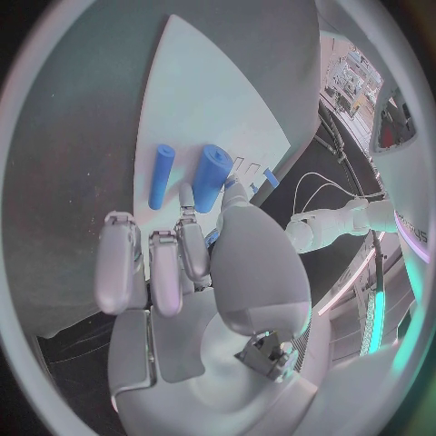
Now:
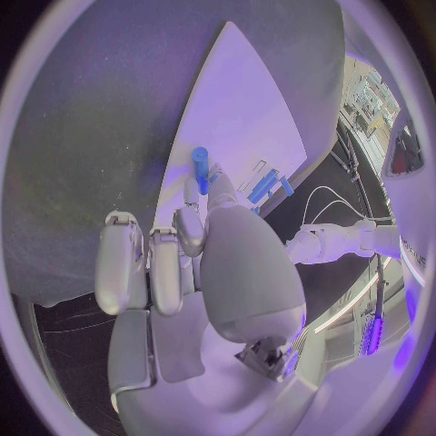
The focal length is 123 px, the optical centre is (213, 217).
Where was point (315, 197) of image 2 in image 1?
[303, 184]
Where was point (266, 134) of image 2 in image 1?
[240, 128]
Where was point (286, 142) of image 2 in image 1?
[265, 133]
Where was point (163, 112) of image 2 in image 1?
[117, 127]
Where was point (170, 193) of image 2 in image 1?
[143, 208]
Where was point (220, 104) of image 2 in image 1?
[178, 105]
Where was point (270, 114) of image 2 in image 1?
[241, 106]
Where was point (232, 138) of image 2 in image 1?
[201, 139]
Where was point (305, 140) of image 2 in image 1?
[286, 128]
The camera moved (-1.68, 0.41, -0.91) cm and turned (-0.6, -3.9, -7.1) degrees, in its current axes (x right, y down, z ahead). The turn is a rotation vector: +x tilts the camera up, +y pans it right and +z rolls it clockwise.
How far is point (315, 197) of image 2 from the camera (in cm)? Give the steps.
Match in image 1: (303, 184)
Lens distortion: too large to triangulate
Depth ≈ 60.5 cm
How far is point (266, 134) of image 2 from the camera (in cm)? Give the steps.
Match in image 1: (240, 128)
Lens distortion: too large to triangulate
Depth ≈ 13.6 cm
